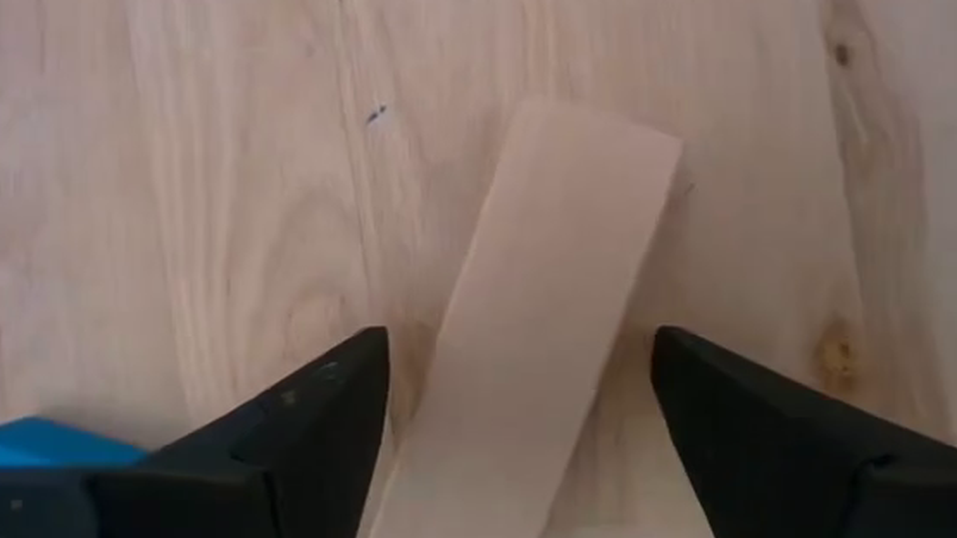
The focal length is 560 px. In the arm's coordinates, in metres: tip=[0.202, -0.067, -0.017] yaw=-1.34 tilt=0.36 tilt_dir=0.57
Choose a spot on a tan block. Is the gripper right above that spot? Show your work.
Tan block: pixel (537, 328)
Going straight down, the gripper lands at: (520, 361)
Error right in the picture ≈ 0.004 m
Error up in the picture ≈ 0.007 m
Picture right, in the arm's axes = (cos(yaw), sin(yaw)) = (cos(-1.34), sin(-1.34)) = (0.229, -0.973)
Picture up, in the arm's axes = (-sin(yaw), cos(yaw)) = (0.973, 0.229)
Move = error right * picture right + error up * picture up = 0.004 * (0.229, -0.973) + 0.007 * (0.973, 0.229) = (0.008, -0.002) m
New position = tip + move = (0.202, -0.067) + (0.008, -0.002) = (0.210, -0.069) m
Distance to move = sqrt(0.008^2 + (-0.002)^2) = 0.008 m
Lined up (within 0.02 m)? 0.008 < 0.02, so yes
